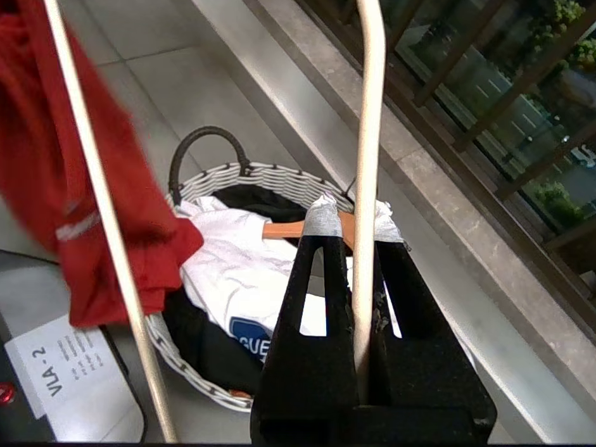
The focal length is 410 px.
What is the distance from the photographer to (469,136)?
76.8cm

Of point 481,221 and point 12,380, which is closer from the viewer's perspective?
point 12,380

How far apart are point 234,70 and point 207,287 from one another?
2.743 ft

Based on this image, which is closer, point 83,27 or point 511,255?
point 511,255

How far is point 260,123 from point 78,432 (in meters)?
0.880

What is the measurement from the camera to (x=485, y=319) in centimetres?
82.9

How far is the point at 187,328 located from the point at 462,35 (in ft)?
2.206

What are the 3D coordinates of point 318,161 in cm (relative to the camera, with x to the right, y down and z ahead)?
(5.4, -16.0, 105.8)

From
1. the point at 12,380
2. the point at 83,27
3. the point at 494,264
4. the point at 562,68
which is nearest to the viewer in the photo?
the point at 12,380

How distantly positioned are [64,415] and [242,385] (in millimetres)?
208

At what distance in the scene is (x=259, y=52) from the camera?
105.4 centimetres

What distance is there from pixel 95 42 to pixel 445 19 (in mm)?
983

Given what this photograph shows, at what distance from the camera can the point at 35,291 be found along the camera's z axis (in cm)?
53.6

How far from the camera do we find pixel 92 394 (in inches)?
19.35

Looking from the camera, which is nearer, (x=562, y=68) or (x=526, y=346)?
(x=562, y=68)

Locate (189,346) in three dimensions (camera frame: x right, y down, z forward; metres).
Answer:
(-0.139, 0.158, 0.528)

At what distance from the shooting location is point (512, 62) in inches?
26.71

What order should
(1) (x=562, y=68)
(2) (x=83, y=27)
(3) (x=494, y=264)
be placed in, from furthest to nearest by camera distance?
(2) (x=83, y=27)
(3) (x=494, y=264)
(1) (x=562, y=68)

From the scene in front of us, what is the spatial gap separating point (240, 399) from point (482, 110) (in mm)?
653

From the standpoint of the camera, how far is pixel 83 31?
1.203m

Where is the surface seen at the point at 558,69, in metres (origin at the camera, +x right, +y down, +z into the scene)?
(0.414, -0.244, 0.628)

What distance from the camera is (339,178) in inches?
40.30

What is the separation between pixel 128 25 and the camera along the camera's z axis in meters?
1.267
